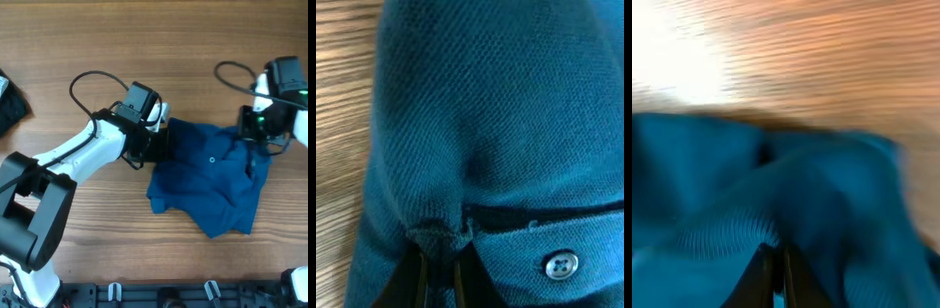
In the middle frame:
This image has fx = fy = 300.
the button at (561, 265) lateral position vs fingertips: 0.040m to the right.
